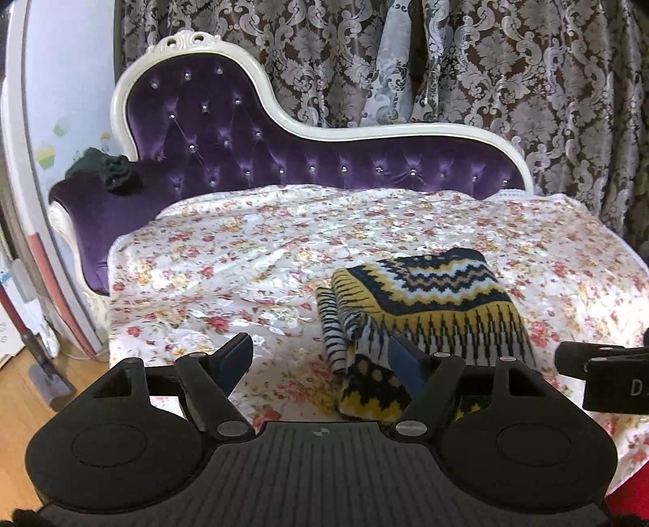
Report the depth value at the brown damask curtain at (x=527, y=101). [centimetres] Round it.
60 cm
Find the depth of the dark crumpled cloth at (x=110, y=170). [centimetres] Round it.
52 cm
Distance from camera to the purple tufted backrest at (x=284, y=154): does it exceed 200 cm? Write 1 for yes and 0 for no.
0
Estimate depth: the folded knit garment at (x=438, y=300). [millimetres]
304 mm
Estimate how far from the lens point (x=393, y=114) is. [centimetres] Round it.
73 cm
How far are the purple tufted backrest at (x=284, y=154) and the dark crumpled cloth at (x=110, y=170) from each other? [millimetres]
472 mm
